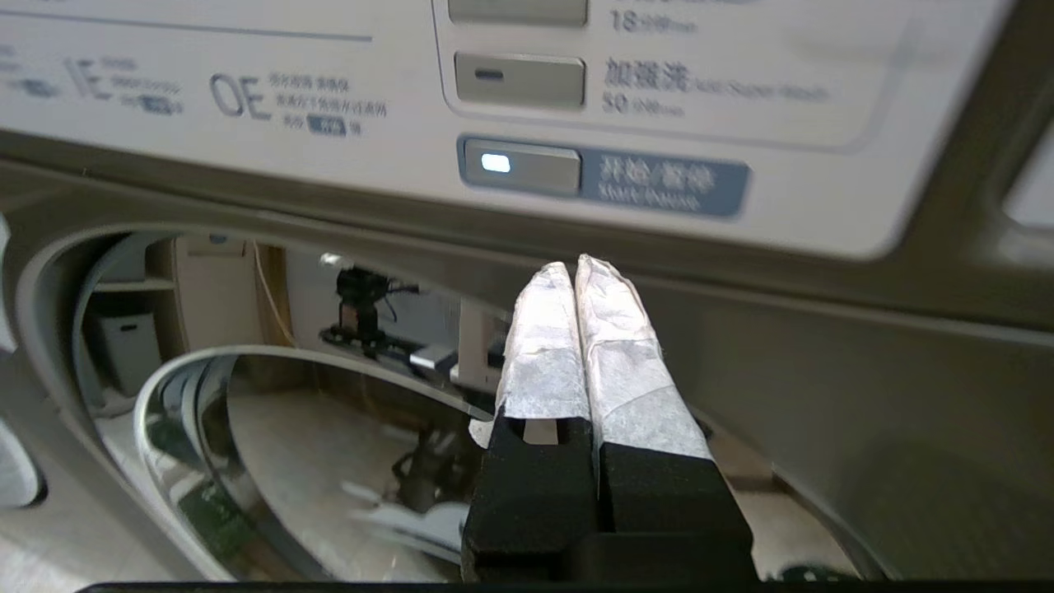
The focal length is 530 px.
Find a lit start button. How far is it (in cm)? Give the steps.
Position in the image: (520, 165)
Edge pixels: (463, 161), (580, 174)
Size in the image = √((580 − 463)² + (174 − 161)²) = 118 px
Physical size ≈ 3.0 cm
Distance = focal length × physical size ÷ size in the image = 530 × 3.0 ÷ 118 = 13.5 cm
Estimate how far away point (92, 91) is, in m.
0.16
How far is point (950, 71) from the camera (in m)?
0.10
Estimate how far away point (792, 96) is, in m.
0.11
